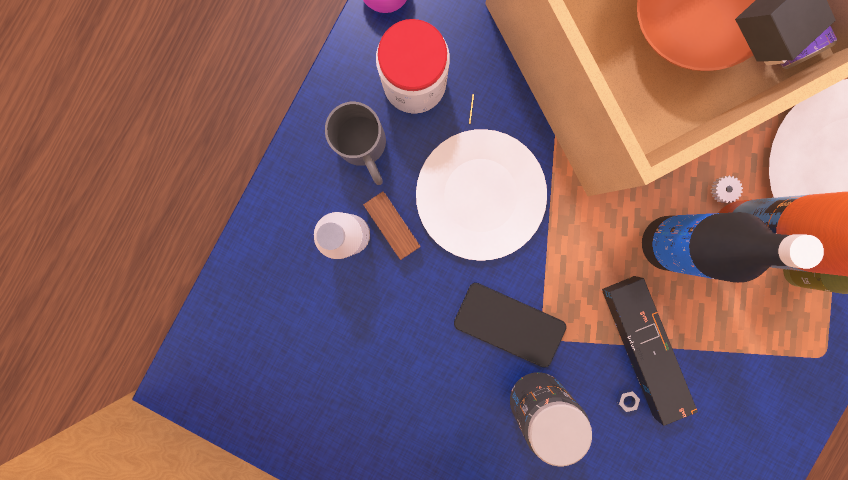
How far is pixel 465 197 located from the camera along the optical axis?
32.70 inches

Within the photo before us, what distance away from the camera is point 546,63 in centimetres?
71.3

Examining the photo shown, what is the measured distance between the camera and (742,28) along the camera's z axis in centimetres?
68.1

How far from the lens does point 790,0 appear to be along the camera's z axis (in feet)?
2.08

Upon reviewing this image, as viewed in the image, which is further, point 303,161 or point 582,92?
point 303,161

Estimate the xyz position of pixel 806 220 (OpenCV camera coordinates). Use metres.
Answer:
(0.398, -0.020, 0.629)

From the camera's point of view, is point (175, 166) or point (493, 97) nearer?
point (493, 97)

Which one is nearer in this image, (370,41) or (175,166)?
(370,41)

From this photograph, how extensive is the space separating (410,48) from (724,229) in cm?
39.6

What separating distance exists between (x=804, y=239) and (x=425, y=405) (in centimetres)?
50.9

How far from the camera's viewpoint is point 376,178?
2.502ft

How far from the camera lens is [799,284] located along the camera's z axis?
0.81m

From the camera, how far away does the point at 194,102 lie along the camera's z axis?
5.383ft

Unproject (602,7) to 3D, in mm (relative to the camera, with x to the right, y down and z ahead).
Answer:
(244, -318, 825)

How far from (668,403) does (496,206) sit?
0.35 m

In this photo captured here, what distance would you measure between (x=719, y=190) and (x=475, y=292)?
0.36 meters

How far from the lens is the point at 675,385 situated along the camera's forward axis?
800 millimetres
